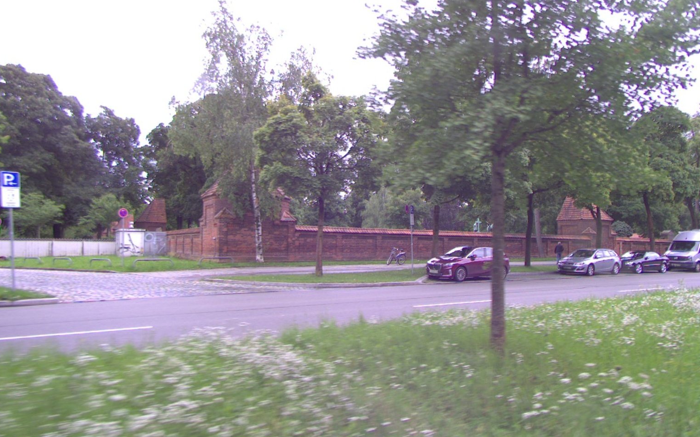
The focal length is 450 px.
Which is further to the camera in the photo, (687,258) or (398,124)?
(687,258)

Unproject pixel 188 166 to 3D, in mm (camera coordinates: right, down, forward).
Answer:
(-20071, -6169, 55993)

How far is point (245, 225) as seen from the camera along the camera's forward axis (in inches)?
1026

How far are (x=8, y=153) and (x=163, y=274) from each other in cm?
4004

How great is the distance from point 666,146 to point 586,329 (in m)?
37.1

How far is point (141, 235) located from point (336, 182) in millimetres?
25106

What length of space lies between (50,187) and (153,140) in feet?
42.8

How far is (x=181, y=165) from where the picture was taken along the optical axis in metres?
52.0

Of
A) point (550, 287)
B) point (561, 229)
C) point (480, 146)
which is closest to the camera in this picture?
point (480, 146)

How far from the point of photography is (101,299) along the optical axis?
1306 centimetres

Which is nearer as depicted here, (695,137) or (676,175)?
(676,175)

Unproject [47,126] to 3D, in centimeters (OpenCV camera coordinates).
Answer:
(-3408, -987, 5117)

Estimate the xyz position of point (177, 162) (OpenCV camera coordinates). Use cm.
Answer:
(-2083, -649, 5475)

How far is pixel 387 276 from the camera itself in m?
19.3

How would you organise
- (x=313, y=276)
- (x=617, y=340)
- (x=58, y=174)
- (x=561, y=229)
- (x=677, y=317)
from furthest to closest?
1. (x=58, y=174)
2. (x=561, y=229)
3. (x=313, y=276)
4. (x=677, y=317)
5. (x=617, y=340)

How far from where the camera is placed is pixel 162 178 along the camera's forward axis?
5644 cm

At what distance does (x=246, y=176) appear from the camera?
25172 millimetres

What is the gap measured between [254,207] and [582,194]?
69.0 feet

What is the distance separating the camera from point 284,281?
1701cm

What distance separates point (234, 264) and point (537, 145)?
2037 cm

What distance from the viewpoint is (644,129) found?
204 inches

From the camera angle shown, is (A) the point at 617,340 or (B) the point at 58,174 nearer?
(A) the point at 617,340

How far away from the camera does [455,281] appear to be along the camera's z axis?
18976mm
